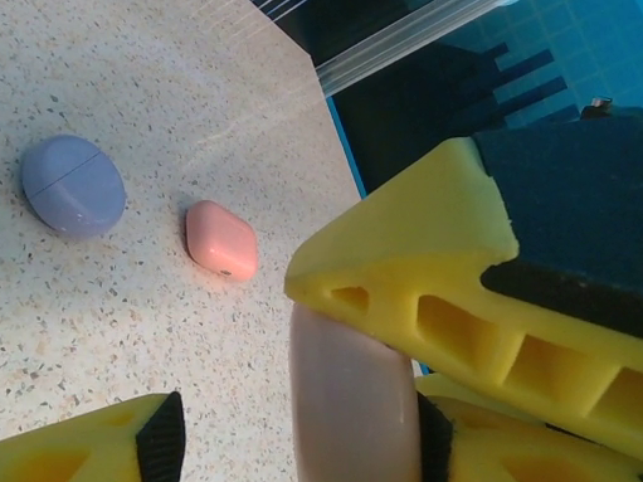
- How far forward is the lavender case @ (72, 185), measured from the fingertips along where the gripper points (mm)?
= 134
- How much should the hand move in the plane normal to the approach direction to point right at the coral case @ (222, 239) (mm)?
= 46 left, 64 down
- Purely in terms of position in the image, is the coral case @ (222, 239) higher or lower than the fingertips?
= Higher.
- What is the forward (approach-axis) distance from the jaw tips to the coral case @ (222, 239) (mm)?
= 202
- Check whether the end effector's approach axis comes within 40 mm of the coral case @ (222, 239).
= Nope.
